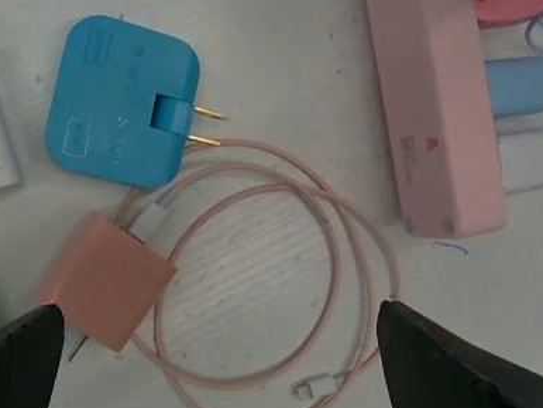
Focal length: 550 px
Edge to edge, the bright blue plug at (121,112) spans 56 millimeters.
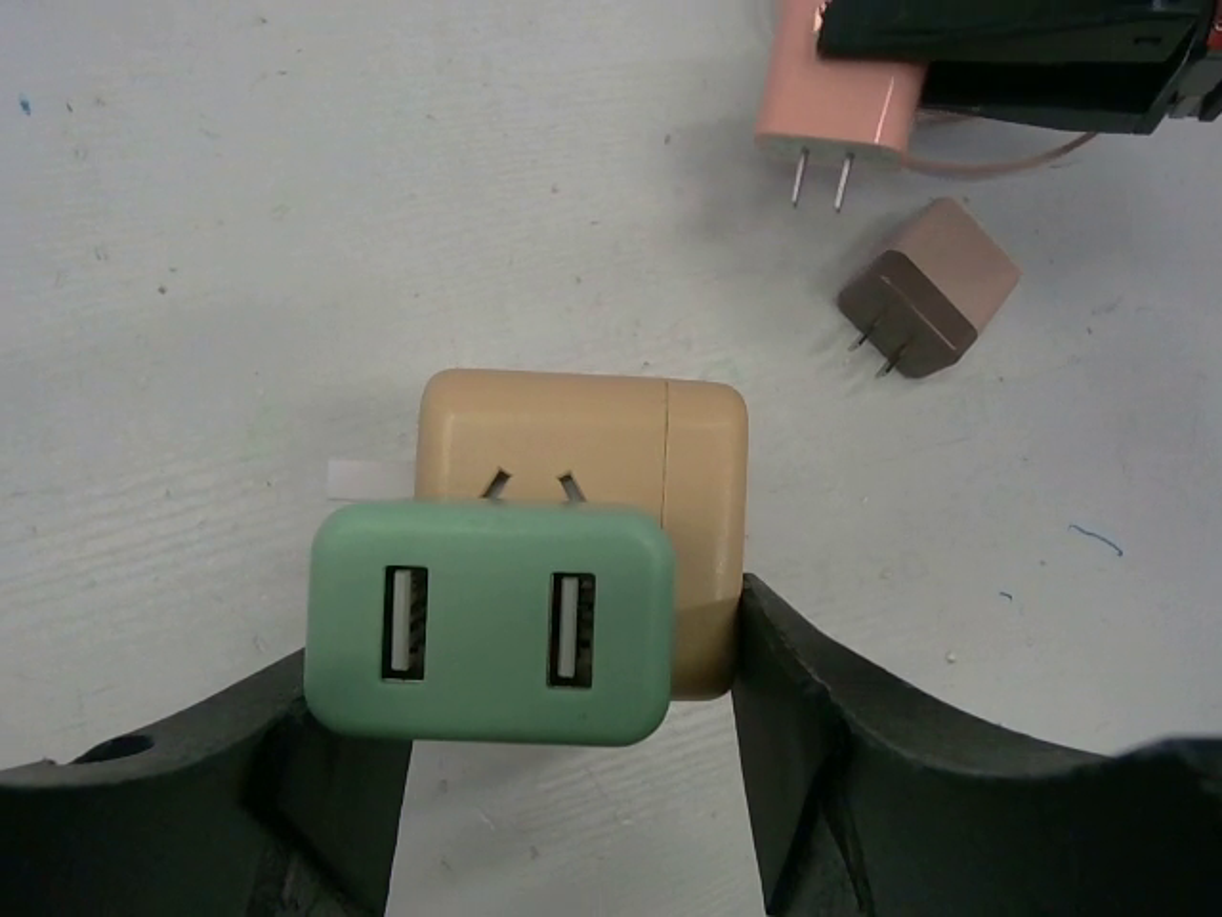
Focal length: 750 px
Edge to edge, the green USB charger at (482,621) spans 26 millimeters.
